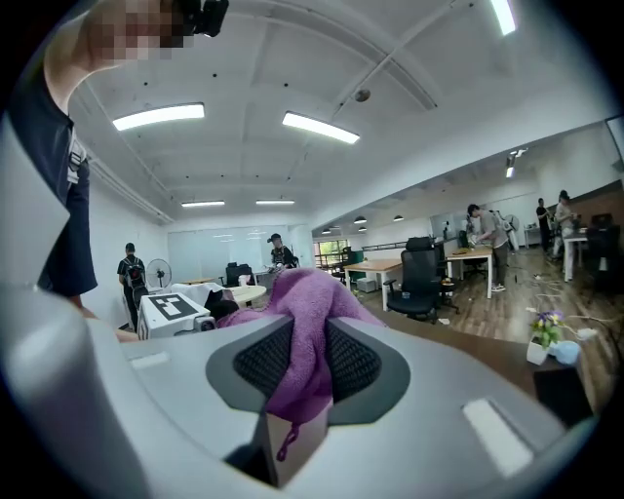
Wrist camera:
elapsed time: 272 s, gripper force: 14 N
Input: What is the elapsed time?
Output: 272 s
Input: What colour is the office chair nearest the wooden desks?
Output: The office chair is black.
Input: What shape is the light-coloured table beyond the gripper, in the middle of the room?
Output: Round
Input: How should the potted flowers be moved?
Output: Hold the pot, keep it upright
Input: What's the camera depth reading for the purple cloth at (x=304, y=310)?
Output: Looks like 0.3ft.
